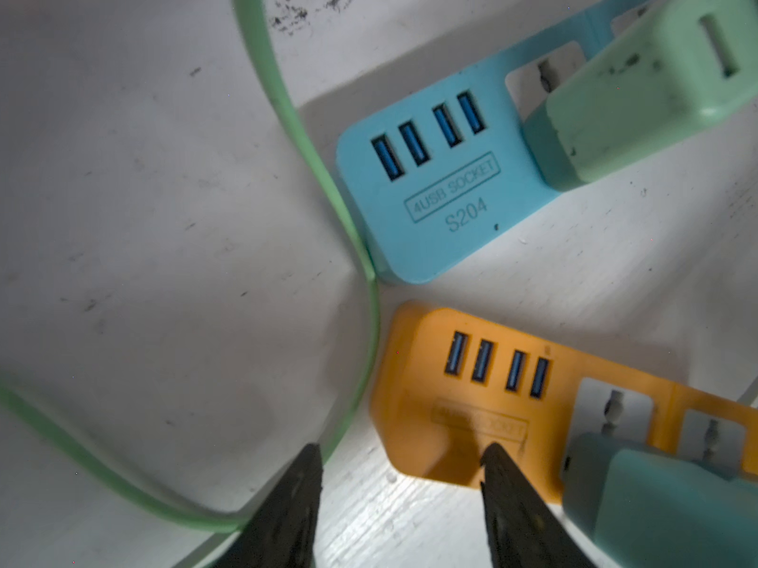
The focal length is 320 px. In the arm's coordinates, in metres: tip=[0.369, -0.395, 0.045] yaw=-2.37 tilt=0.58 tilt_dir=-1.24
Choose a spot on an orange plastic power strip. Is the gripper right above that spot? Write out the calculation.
Orange plastic power strip: at (415, 374)
Going straight down, the gripper lands at: (401, 458)
Offset right in the image ≈ 0.004 m
Offset up in the image ≈ 0.024 m
Image right, in the arm's axes = (cos(yaw), sin(yaw)) = (cos(-2.37), sin(-2.37)) = (-0.717, -0.697)
Image up, in the arm's axes = (-sin(yaw), cos(yaw)) = (0.697, -0.717)
Move = offset right · image right + offset up · image up = 0.004 · (-0.717, -0.697) + 0.024 · (0.697, -0.717) = (0.014, -0.020) m
New position = tip + move = (0.369, -0.395) + (0.014, -0.020) = (0.383, -0.415) m
Length of the move = √(0.014² + (-0.020)²) = 0.024 m
Lined up (within 0.02 m)? 0.024 ≥ 0.02, so no
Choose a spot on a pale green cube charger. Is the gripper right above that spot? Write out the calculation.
Pale green cube charger: at (636, 112)
Going straight down, the gripper lands at: (401, 458)
Offset right in the image ≈ 0.046 m
Offset up in the image ≈ 0.084 m
Image right, in the arm's axes = (cos(yaw), sin(yaw)) = (cos(-2.37), sin(-2.37)) = (-0.717, -0.697)
Image up, in the arm's axes = (-sin(yaw), cos(yaw)) = (0.697, -0.717)
Move = offset right · image right + offset up · image up = 0.046 · (-0.717, -0.697) + 0.084 · (0.697, -0.717) = (0.026, -0.092) m
New position = tip + move = (0.369, -0.395) + (0.026, -0.092) = (0.395, -0.487) m
Length of the move = √(0.026² + (-0.092)²) = 0.096 m
Lined up (within 0.02 m)? 0.096 ≥ 0.02, so no
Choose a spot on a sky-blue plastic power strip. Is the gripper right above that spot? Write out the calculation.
Sky-blue plastic power strip: at (419, 251)
Going straight down, the gripper lands at: (401, 458)
Offset right in the image ≈ 0.006 m
Offset up in the image ≈ 0.059 m
Image right, in the arm's axes = (cos(yaw), sin(yaw)) = (cos(-2.37), sin(-2.37)) = (-0.717, -0.697)
Image up, in the arm's axes = (-sin(yaw), cos(yaw)) = (0.697, -0.717)
Move = offset right · image right + offset up · image up = 0.006 · (-0.717, -0.697) + 0.059 · (0.697, -0.717) = (0.037, -0.046) m
New position = tip + move = (0.369, -0.395) + (0.037, -0.046) = (0.406, -0.441) m
Length of the move = √(0.037² + (-0.046)²) = 0.059 m
Lined up (within 0.02 m)? 0.059 ≥ 0.02, so no
